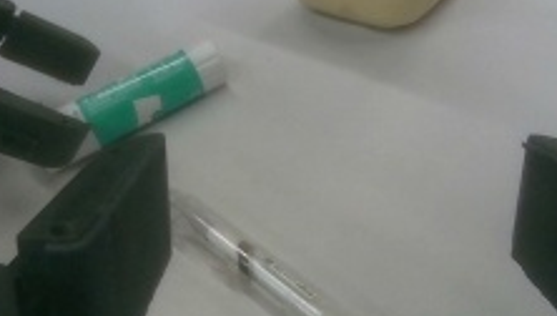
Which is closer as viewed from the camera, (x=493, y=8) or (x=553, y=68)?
(x=553, y=68)

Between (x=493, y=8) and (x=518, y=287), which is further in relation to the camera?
(x=493, y=8)

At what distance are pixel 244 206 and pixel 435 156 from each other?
82 mm

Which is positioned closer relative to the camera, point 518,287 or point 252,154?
point 518,287

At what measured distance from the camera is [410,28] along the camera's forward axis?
28.8cm

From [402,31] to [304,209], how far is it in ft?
0.41

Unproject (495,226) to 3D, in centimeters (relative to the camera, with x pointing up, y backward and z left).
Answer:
(-2.5, -19.8, -7.9)

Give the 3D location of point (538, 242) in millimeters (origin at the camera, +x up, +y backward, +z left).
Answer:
(-14, -93, -44)

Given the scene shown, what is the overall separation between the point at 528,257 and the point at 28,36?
24.3cm

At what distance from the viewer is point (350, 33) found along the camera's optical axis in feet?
0.97

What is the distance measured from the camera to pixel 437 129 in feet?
0.77

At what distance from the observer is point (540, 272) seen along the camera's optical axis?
0.09 m

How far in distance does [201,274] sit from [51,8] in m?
0.26

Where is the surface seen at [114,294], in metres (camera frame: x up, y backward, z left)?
(-0.018, -0.074, 0.022)

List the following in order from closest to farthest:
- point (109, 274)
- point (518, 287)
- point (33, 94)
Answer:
point (109, 274), point (518, 287), point (33, 94)

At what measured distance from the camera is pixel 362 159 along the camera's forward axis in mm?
231

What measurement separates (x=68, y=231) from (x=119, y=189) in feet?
0.04

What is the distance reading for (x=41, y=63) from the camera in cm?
27.0

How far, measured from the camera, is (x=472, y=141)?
0.23 metres

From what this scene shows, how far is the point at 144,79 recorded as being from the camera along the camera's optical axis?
25.8 centimetres

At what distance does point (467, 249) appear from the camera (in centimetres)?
19.4

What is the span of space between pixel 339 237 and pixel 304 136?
5.7 cm

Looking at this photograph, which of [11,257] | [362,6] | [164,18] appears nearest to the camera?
[11,257]
